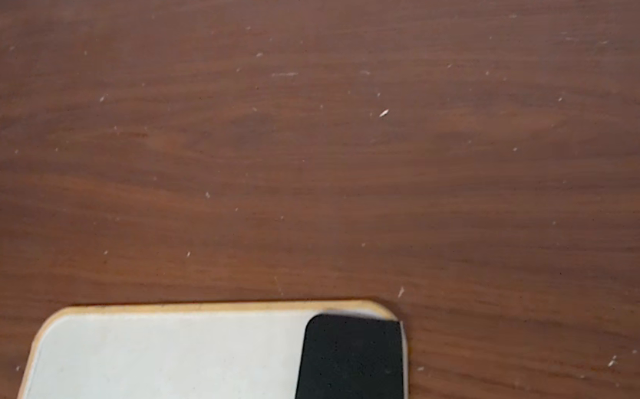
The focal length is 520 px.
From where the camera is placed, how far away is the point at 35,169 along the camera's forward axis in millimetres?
437

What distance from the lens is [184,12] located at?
48.0 centimetres

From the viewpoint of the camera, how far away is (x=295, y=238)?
33.6cm

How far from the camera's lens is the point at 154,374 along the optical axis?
0.317 metres

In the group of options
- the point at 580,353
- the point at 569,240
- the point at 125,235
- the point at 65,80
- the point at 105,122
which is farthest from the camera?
the point at 65,80

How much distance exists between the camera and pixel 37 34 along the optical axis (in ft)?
1.760

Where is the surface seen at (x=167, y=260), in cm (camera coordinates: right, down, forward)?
(-10.7, 4.0, 35.4)

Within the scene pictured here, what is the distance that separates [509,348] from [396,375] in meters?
0.060

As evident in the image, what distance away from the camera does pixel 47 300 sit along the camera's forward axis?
36.8 centimetres

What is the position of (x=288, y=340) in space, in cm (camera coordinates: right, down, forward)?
(-1.9, 7.8, 30.4)

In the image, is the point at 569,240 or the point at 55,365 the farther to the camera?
the point at 55,365

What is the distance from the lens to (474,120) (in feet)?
1.115

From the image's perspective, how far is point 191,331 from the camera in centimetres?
32.3

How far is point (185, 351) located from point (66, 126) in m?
0.247

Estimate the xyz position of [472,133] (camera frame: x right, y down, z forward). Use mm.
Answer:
(96, -39, 335)

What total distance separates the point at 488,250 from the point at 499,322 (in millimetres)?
38

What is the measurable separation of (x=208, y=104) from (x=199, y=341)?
0.182m

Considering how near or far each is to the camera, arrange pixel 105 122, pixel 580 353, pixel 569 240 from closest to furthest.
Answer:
pixel 580 353
pixel 569 240
pixel 105 122

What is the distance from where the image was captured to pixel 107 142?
426 mm

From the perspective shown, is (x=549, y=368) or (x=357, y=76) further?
(x=357, y=76)

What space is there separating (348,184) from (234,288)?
3.86 inches

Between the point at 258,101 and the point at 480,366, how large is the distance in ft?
0.780

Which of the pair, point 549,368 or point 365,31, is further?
point 365,31
